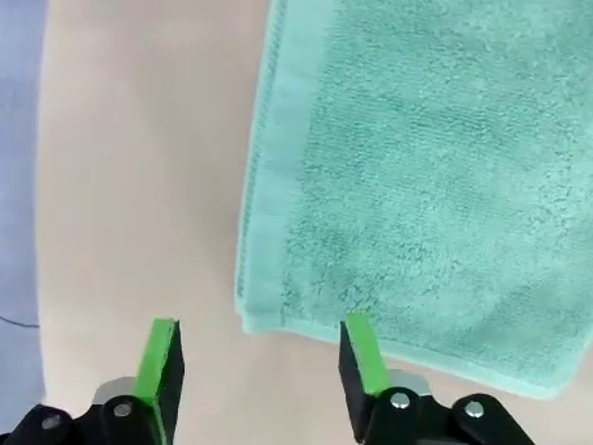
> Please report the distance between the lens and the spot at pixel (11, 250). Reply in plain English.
The spot at pixel (11, 250) sits 132.5 cm from the camera.
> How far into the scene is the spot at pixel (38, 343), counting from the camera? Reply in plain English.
From the viewpoint of this photo, the spot at pixel (38, 343) is 141.3 cm away.
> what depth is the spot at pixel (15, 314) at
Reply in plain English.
The distance between the lens and the spot at pixel (15, 314) is 139.8 cm.
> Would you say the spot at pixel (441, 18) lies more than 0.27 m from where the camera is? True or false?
False
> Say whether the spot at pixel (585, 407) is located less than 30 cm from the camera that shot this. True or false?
True
